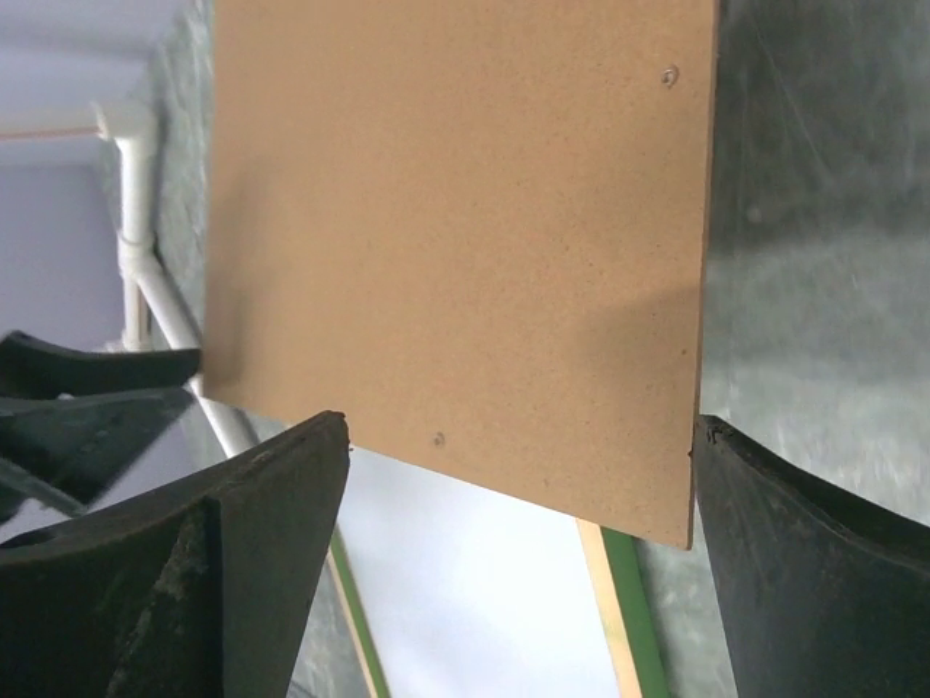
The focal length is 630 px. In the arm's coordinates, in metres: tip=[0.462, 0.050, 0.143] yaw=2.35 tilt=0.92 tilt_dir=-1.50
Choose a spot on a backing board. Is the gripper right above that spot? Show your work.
Backing board: pixel (458, 217)
Where the gripper would land: (604, 387)
Error right in the picture ≈ -0.073 m
Error up in the picture ≈ 0.038 m
Picture right, in the arm's axes = (cos(yaw), sin(yaw)) = (cos(2.35), sin(2.35)) = (-0.703, 0.711)
Picture up, in the arm's axes = (-sin(yaw), cos(yaw)) = (-0.711, -0.703)
Move = error right × picture right + error up × picture up = -0.073 × (-0.703, 0.711) + 0.038 × (-0.711, -0.703) = (0.024, -0.079) m
Goal = tip + move = (0.462, 0.050) + (0.024, -0.079) = (0.486, -0.029) m
Distance to move = √(0.024² + (-0.079)²) = 0.083 m
Lined up (within 0.02 m)? 0.083 ≥ 0.02, so no
